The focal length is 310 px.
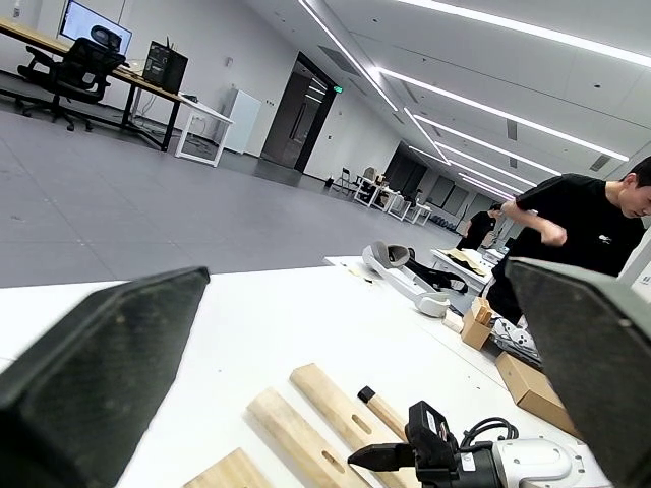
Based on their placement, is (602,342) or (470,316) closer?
(602,342)

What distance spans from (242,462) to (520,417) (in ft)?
1.884

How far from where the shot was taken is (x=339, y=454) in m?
0.332

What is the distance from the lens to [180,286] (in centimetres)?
8.0

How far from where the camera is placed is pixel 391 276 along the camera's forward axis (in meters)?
0.946

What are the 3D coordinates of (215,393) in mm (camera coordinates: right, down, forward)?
(-149, 155, 355)

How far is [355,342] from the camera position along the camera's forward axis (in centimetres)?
59.6

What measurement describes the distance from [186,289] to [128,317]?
21 millimetres

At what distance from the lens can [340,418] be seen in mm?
370

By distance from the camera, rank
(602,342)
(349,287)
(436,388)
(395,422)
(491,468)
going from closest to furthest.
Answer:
(602,342), (491,468), (395,422), (436,388), (349,287)

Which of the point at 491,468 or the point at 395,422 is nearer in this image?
the point at 491,468

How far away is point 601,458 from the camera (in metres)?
0.061

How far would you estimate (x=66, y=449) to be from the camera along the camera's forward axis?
47 millimetres

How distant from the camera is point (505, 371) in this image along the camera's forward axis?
0.744 meters

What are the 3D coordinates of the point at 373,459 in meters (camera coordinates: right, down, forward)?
(0.030, 0.204, 0.316)

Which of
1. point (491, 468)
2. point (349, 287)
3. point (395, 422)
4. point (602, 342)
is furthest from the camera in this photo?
point (349, 287)

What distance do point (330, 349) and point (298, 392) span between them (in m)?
0.136

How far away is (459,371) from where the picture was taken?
68.3 centimetres

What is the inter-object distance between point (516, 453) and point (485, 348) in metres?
0.618

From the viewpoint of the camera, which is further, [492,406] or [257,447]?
[492,406]

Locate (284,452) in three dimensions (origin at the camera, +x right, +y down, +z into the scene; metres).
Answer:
(-0.063, 0.203, 0.323)

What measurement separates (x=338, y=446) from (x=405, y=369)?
27.8cm

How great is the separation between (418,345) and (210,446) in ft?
1.679
